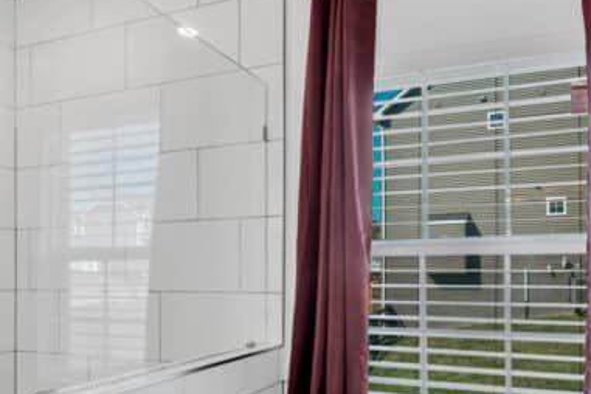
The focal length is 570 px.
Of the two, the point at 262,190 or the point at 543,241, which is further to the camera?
the point at 262,190

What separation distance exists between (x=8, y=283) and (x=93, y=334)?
33cm

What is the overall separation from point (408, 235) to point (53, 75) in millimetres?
1217

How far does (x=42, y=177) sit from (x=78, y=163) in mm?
149

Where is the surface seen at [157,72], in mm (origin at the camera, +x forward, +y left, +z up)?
(1757, 402, 356)

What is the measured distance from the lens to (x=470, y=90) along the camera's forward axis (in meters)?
1.96

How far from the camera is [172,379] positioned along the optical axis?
58.9 inches

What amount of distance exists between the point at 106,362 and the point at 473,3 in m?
1.57

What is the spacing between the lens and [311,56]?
1995mm

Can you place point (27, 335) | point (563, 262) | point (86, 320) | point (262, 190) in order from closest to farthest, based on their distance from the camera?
point (27, 335), point (86, 320), point (563, 262), point (262, 190)

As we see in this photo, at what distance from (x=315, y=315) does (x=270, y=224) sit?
1.33 ft

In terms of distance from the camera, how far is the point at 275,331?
6.77 ft

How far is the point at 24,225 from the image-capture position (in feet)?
4.00

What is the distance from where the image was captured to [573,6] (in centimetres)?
180

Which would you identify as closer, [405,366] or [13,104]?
[13,104]

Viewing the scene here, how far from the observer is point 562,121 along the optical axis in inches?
71.2

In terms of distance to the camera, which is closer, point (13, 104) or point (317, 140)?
point (13, 104)

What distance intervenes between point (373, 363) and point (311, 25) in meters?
1.20

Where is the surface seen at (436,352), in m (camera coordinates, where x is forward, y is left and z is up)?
(1.87, -0.48, -0.53)

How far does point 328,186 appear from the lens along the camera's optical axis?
1881 mm

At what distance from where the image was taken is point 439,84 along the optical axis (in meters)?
2.01

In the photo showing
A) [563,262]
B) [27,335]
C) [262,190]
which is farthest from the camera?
[262,190]

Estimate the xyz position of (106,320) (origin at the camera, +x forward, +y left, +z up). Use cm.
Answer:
(146, 49, -32)
